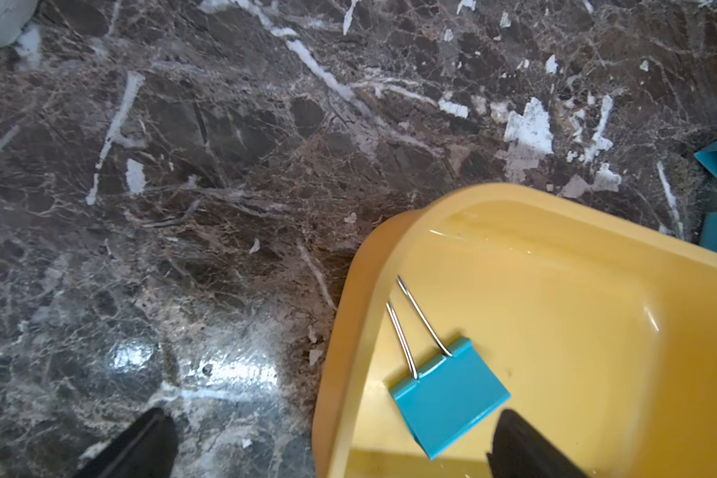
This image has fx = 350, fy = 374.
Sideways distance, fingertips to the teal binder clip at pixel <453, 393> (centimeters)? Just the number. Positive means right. 6
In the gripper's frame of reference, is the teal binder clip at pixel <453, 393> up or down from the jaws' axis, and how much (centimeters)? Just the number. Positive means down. 6
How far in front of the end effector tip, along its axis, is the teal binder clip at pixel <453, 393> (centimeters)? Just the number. 6
